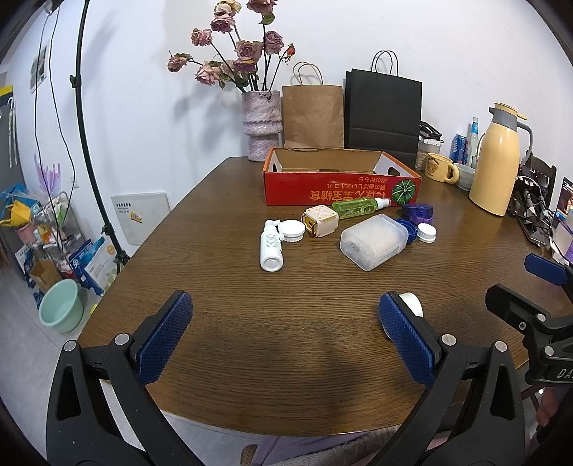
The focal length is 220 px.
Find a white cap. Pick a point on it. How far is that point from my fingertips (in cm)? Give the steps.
Where the fingertips would meet: pixel (284, 284), depth ≈ 13.1 cm
White cap: pixel (293, 228), depth ≈ 33.3 cm
Ahead = object depth - fingertip depth = 33.3 - 13.1 = 20.2 cm
Right of the fingertips ≈ 1.3 cm
Down from the fingertips ≈ -3.2 cm
Distance = sqrt(ahead^2 + right^2 + down^2) = sqrt(20.2^2 + 1.3^2 + (-3.2)^2) = 20.5 cm
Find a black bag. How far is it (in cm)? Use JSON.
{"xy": [383, 105], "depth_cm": 57.3}
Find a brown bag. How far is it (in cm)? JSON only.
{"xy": [313, 117], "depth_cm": 65.9}
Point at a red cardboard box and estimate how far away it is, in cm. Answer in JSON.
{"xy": [297, 177], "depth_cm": 39.4}
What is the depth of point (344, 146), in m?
0.687
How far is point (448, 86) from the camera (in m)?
0.559
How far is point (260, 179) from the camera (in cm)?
56.9
